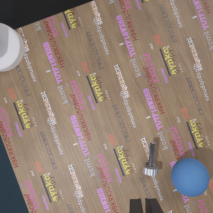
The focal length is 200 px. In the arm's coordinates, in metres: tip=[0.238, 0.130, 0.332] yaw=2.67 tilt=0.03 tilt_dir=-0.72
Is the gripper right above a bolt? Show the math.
Bolt: pixel (151, 166)
Going straight down, the gripper lands at: (132, 131)
Offset right in the picture ≈ 0.033 m
Offset up in the picture ≈ -0.063 m
Picture right, in the arm's axes = (cos(yaw), sin(yaw)) = (cos(2.67), sin(2.67)) = (-0.891, 0.454)
Picture up, in the arm's axes = (-sin(yaw), cos(yaw)) = (-0.454, -0.891)
Move = offset right * picture right + offset up * picture up = 0.033 * (-0.891, 0.454) + (-0.063) * (-0.454, -0.891) = (-0.001, 0.071) m
Target = tip + move = (0.238, 0.130) + (-0.001, 0.071) = (0.237, 0.201) m
Distance to move = sqrt((-0.001)^2 + 0.071^2) = 0.071 m
Lined up (within 0.02 m)? 0.071 >= 0.02, so no
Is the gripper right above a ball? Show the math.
Ball: pixel (190, 177)
Going straight down, the gripper lands at: (132, 131)
Offset right in the picture ≈ 0.093 m
Offset up in the picture ≈ -0.068 m
Picture right, in the arm's axes = (cos(yaw), sin(yaw)) = (cos(2.67), sin(2.67)) = (-0.891, 0.454)
Picture up, in the arm's axes = (-sin(yaw), cos(yaw)) = (-0.454, -0.891)
Move = offset right * picture right + offset up * picture up = 0.093 * (-0.891, 0.454) + (-0.068) * (-0.454, -0.891) = (-0.052, 0.103) m
Target = tip + move = (0.238, 0.130) + (-0.052, 0.103) = (0.186, 0.233) m
Distance to move = sqrt((-0.052)^2 + 0.103^2) = 0.115 m
Lined up (within 0.02 m)? 0.115 >= 0.02, so no
